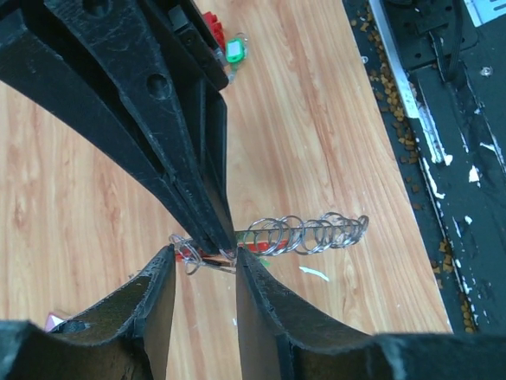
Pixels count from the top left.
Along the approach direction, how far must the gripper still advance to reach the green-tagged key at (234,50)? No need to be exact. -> It's 0.39 m.
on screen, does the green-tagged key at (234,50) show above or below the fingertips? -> The green-tagged key at (234,50) appears above the fingertips in the image.
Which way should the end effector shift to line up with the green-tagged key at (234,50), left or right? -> For the green-tagged key at (234,50), it's right.
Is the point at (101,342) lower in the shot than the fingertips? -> Yes.
